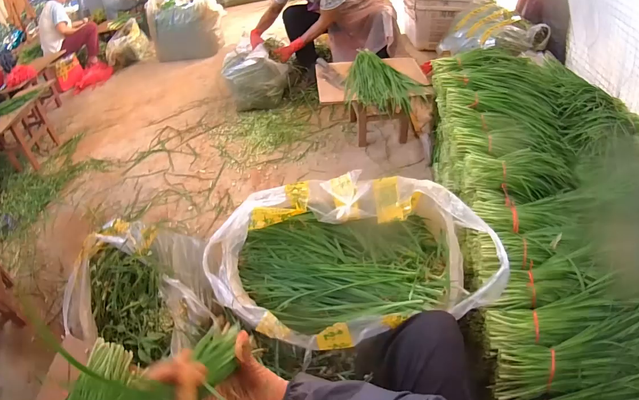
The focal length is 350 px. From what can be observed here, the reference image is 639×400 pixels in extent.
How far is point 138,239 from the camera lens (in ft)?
3.144

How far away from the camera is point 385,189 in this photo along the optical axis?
2.652 feet

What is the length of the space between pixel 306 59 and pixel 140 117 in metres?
1.068

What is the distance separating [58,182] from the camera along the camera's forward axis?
155.6 cm

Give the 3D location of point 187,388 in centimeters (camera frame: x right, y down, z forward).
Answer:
(-12.6, 18.4, 28.8)

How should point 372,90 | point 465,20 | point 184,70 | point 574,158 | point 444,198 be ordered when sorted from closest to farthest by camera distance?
1. point 444,198
2. point 574,158
3. point 372,90
4. point 465,20
5. point 184,70

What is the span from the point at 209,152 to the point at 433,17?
66.03 inches

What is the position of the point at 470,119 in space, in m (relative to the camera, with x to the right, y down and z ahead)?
(0.473, -0.247, 1.004)

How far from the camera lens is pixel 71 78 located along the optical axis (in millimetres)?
2455

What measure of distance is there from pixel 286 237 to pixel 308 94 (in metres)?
1.188

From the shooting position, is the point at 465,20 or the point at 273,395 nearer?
the point at 273,395

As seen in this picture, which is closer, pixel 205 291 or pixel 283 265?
pixel 283 265

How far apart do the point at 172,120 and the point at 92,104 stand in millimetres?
1051

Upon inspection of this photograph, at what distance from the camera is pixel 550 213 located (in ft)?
2.583

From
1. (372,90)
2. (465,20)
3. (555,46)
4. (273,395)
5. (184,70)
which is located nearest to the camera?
(273,395)

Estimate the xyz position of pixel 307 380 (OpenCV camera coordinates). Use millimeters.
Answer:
(-13, 226, 398)

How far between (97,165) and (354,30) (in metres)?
1.555

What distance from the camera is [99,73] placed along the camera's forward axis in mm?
2474

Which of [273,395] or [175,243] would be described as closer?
[273,395]

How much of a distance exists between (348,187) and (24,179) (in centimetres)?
198.6

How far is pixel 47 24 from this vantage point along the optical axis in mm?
2087

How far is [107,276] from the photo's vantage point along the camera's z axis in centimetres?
90.2

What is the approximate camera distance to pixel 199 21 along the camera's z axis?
7.104ft
